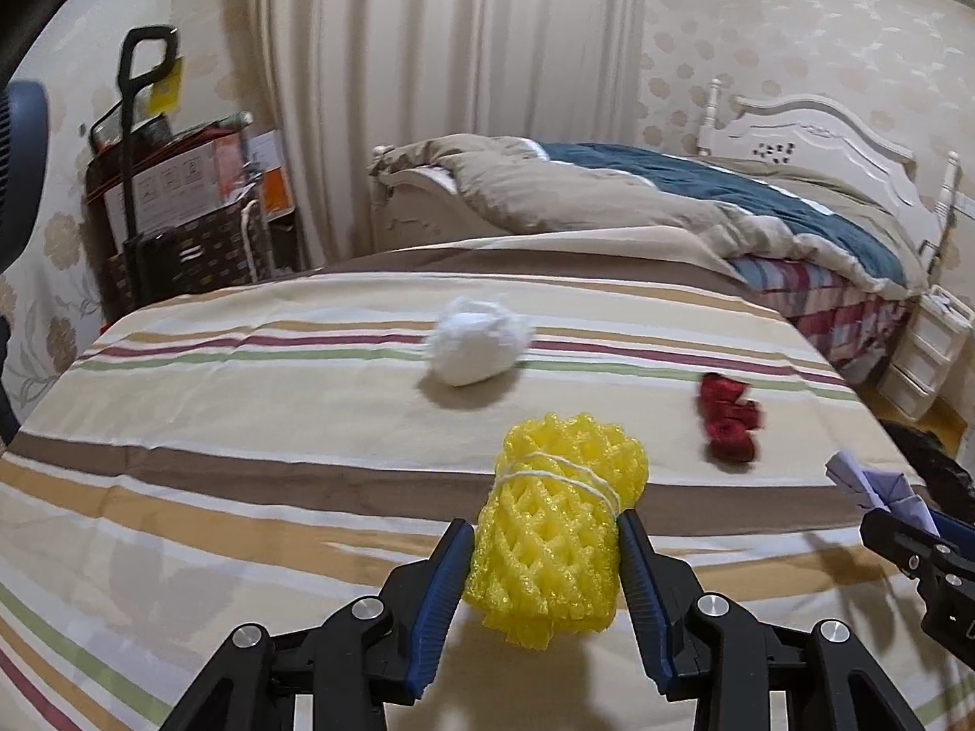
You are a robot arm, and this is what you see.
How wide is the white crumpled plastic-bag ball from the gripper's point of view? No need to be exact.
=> 2 inches
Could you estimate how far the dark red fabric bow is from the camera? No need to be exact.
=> 8 inches
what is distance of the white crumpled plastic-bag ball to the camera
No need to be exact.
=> 9 inches
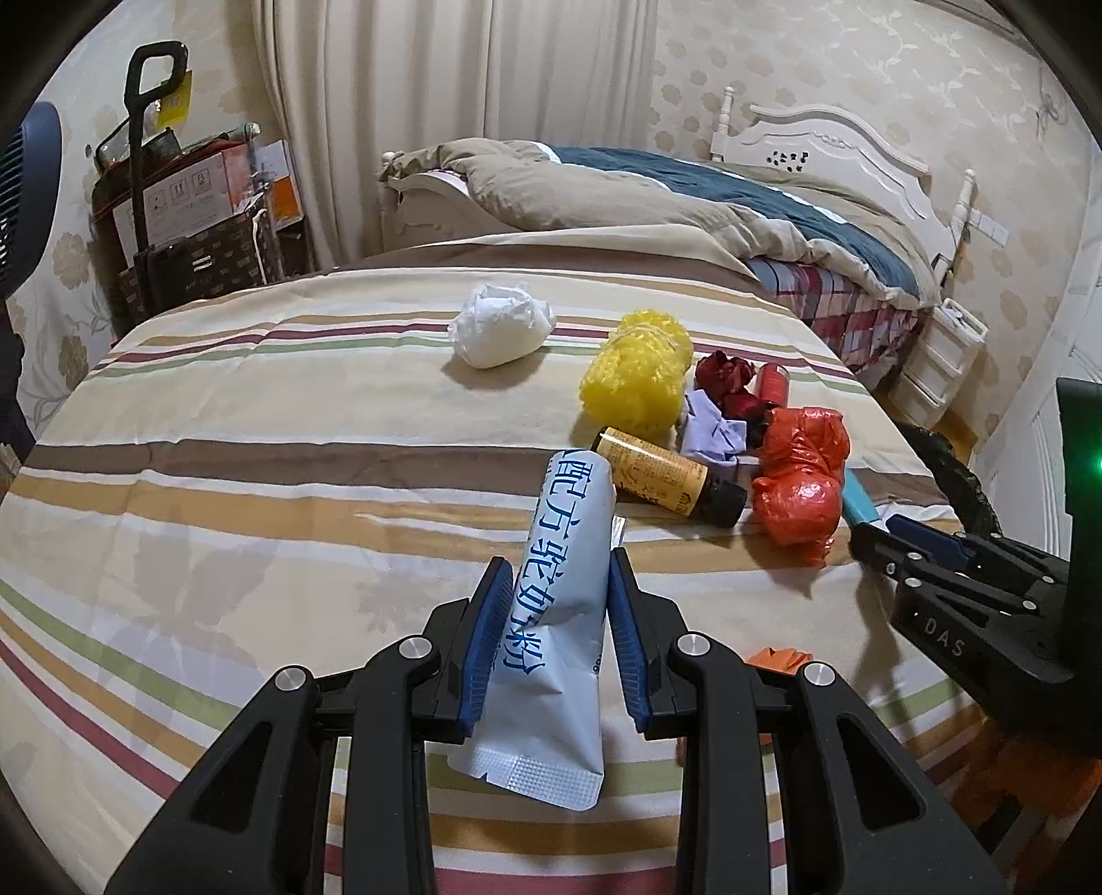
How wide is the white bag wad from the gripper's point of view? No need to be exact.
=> 2 inches
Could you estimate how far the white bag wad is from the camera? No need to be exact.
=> 9 inches
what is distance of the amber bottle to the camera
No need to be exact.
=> 7 inches
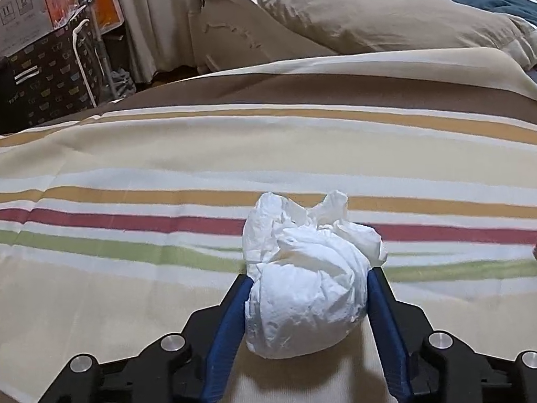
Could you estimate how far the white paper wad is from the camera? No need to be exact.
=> 4 inches
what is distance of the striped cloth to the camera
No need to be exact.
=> 6 inches
